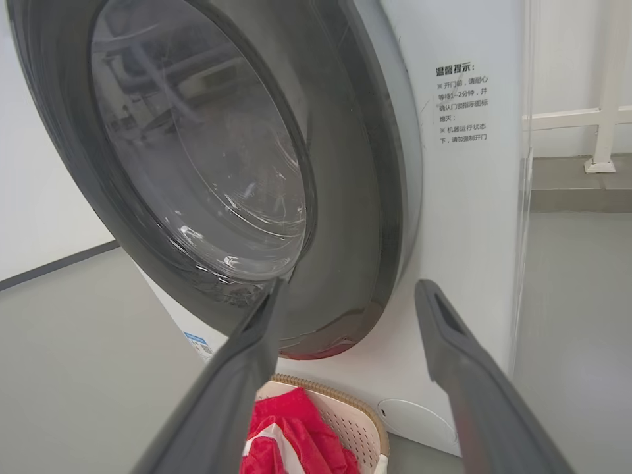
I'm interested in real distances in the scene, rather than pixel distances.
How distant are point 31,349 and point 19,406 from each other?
19.7cm

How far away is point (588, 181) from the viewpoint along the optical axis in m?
0.792

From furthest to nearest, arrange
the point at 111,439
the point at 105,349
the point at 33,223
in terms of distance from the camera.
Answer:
the point at 33,223 > the point at 105,349 > the point at 111,439

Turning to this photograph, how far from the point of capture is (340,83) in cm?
17.9

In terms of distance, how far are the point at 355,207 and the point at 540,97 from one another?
3.032 ft

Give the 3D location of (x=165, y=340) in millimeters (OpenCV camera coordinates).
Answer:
(-390, 269, 856)

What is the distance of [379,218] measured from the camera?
0.213m

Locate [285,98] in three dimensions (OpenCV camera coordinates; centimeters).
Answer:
(-2.0, -8.9, 20.8)

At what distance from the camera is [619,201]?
74.5 centimetres

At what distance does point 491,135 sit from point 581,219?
833 mm

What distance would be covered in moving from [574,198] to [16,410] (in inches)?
59.04

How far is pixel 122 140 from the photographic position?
0.414 meters

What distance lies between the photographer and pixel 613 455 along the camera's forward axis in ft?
1.252

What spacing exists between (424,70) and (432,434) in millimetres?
434

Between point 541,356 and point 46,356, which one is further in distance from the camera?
point 46,356

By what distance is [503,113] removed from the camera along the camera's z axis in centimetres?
18.1

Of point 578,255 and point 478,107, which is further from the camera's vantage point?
point 578,255

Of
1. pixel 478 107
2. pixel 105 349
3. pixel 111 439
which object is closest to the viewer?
pixel 478 107

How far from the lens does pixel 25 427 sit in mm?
734

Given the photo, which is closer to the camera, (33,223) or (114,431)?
(114,431)

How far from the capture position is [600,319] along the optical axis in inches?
21.83

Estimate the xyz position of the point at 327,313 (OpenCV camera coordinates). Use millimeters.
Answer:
(10, 72, 301)

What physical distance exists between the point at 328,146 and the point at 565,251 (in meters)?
0.777
